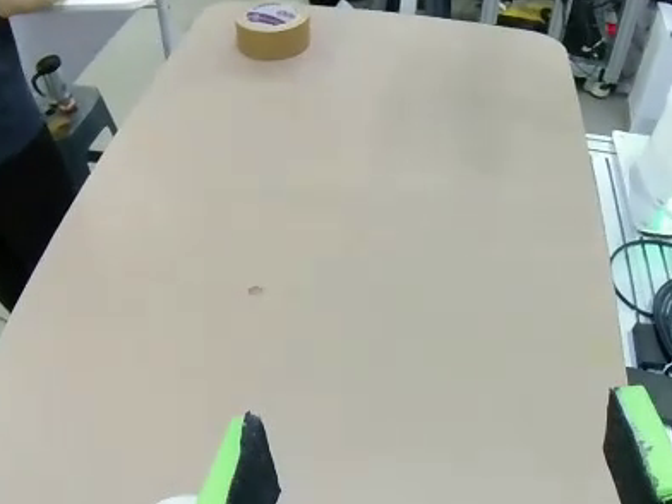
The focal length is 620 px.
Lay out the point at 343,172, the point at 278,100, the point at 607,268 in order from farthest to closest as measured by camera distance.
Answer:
the point at 278,100
the point at 343,172
the point at 607,268

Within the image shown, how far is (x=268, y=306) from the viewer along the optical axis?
22.86 inches

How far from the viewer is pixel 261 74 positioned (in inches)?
32.95

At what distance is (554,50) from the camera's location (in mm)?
895

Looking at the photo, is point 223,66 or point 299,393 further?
point 223,66

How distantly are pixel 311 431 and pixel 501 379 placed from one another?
173 mm

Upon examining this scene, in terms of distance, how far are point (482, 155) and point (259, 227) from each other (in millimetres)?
283

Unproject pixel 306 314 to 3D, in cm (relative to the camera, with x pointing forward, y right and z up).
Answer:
(57.5, -2.8, -5.8)

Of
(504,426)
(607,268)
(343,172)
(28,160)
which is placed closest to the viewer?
(504,426)

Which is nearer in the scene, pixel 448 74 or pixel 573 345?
pixel 573 345

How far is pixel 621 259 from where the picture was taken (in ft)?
2.675

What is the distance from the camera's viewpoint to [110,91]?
232.8 centimetres

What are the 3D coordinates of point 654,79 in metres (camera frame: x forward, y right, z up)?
(1.961, 1.132, 0.620)

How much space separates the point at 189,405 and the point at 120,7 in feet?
2.725

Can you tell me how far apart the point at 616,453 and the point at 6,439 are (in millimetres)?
522

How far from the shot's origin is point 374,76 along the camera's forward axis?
835mm

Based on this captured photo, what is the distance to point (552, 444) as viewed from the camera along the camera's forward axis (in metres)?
0.485

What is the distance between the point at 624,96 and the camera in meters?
2.413

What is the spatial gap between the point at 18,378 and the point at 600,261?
596 mm

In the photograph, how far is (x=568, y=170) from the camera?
712 mm

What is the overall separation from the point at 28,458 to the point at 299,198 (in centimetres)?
38.7

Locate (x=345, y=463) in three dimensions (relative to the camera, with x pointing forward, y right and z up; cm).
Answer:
(47.9, 0.6, -17.0)

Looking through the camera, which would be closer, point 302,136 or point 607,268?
point 607,268
